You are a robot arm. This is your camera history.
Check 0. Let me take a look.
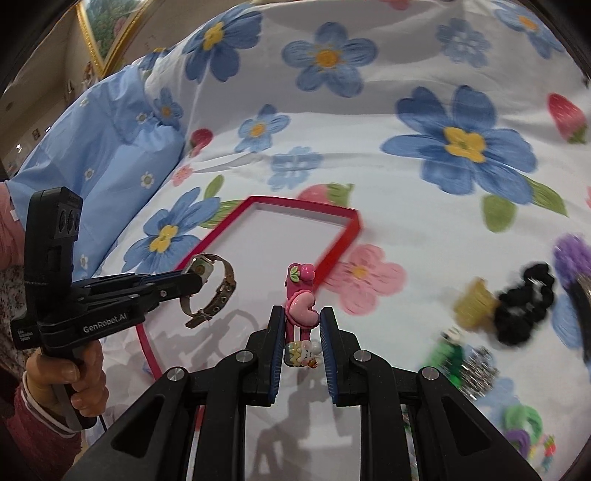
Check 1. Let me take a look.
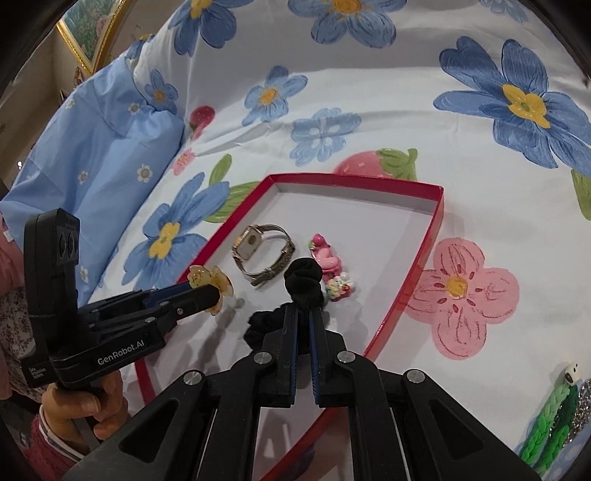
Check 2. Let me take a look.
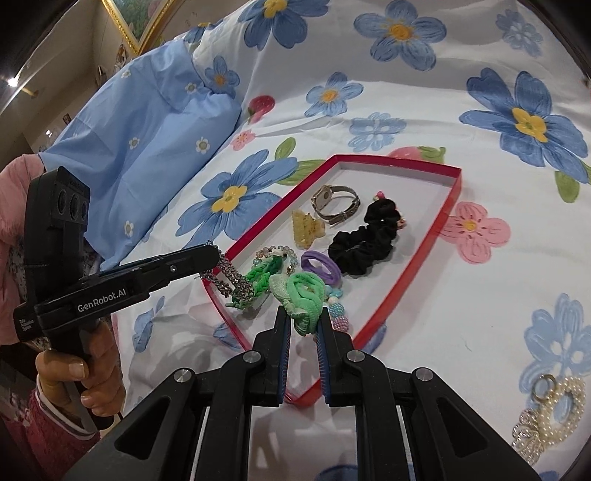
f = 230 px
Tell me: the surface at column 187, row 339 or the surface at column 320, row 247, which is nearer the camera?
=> the surface at column 187, row 339
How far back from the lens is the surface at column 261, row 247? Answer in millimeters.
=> 305 mm
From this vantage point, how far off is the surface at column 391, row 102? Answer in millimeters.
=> 343 mm
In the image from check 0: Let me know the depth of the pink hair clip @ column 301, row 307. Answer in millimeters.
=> 122 mm
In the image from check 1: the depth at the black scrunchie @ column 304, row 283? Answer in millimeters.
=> 128 mm
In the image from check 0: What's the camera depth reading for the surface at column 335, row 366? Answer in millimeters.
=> 75 mm
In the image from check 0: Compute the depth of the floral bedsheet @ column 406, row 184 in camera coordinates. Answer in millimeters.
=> 270 mm
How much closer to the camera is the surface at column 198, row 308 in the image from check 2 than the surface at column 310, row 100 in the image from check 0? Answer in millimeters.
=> 122 mm
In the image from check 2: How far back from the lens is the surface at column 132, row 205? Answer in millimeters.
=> 490 mm
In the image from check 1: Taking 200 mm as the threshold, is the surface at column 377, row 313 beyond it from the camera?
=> nope
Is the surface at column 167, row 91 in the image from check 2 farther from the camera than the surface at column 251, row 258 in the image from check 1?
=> yep
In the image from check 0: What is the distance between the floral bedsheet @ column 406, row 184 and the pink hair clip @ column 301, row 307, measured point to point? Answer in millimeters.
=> 237 mm
